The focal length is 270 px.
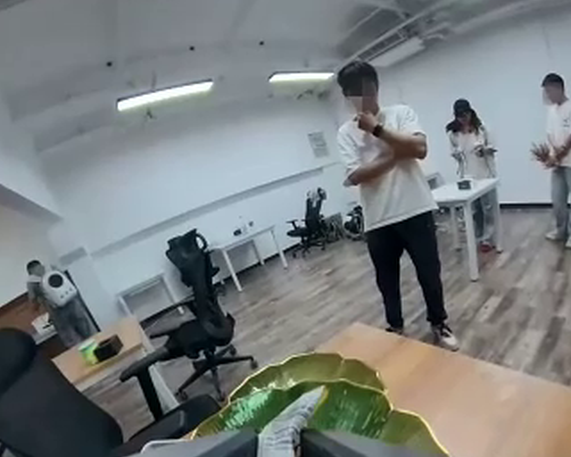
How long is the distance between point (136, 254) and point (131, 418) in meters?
2.88

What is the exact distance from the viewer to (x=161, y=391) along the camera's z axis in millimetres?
1169

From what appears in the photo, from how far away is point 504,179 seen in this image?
3.77 m

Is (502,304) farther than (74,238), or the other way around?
(74,238)

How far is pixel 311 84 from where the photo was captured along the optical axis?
557.1 centimetres

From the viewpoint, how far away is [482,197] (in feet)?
8.71

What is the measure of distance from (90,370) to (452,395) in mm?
1449

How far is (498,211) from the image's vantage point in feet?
8.14

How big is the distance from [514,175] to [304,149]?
3878mm

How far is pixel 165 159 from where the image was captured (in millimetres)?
4366

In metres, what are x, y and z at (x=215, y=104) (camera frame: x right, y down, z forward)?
(-1.234, -2.282, 4.841)

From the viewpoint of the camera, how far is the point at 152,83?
336.9 cm

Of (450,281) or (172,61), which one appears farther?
(172,61)

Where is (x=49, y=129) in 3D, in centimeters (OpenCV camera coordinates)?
(-316.7, -156.7, 305.6)

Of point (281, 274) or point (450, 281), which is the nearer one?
point (450, 281)

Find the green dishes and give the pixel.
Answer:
(361, 415)

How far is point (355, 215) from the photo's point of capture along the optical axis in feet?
17.38

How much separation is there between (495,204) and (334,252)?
8.250 feet
